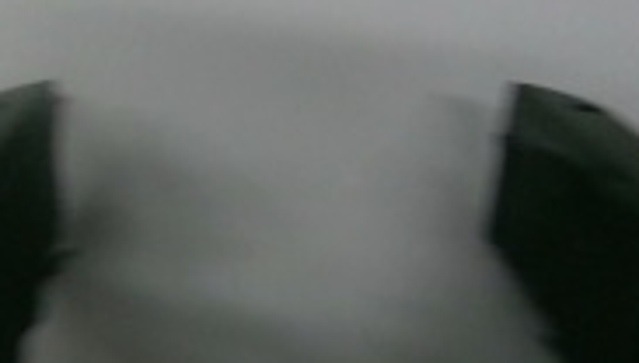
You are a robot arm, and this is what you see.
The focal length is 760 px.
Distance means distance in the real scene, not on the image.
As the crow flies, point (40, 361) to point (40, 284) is 0.7 inches.
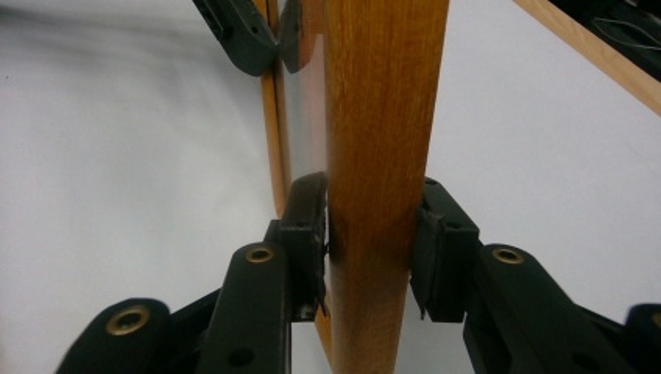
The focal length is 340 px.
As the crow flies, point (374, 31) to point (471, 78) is 11.1 inches.
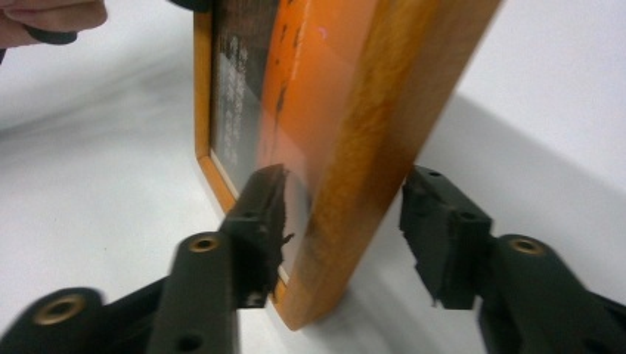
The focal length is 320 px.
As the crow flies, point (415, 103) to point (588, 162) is 5.9 inches.
